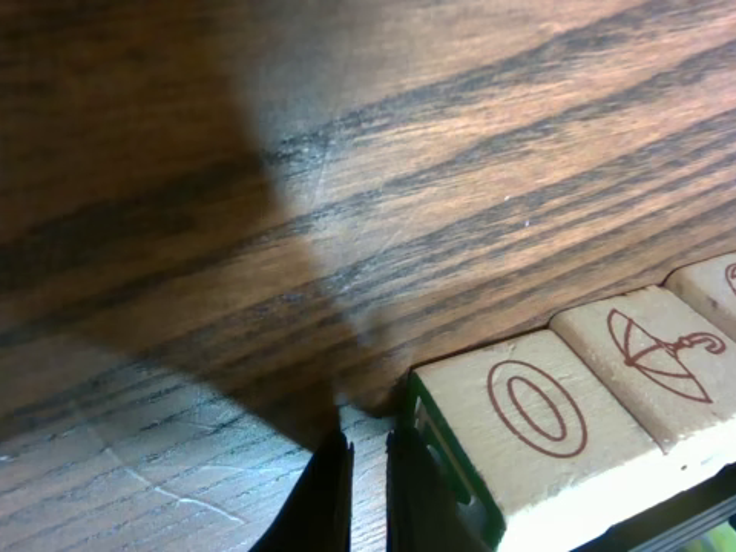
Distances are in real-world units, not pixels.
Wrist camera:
How distant is pixel column 589, row 462 from pixel column 574, row 413? -> Around 0.3 in, point to point.
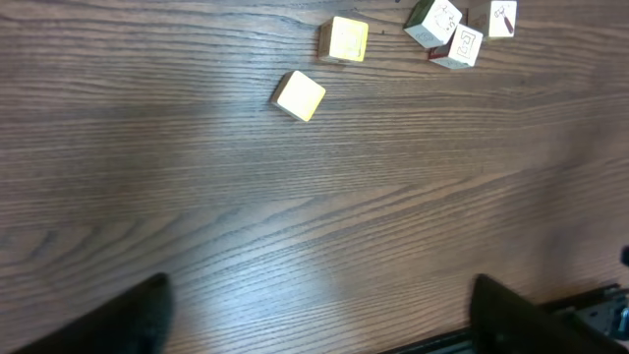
How distant is pixel column 246, row 31 from pixel column 518, row 271? -> Around 17.1 in, point to point.
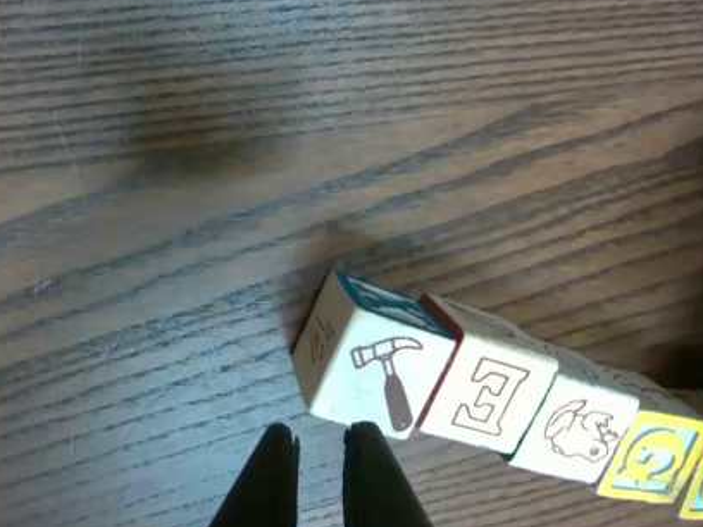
How distant is pixel column 307, row 133 from pixel column 555, row 276? -> Around 3.5 in, point to point.
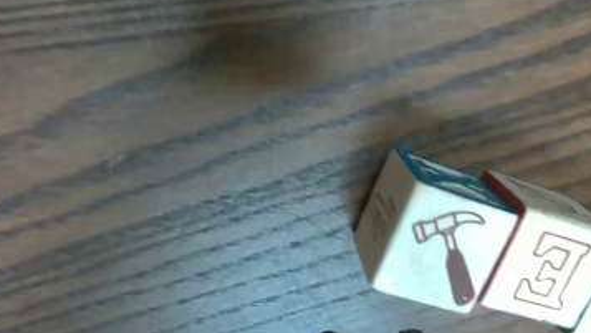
How distant is pixel column 211, row 267 from pixel column 368, row 307? -> Around 2.0 in, point to point.
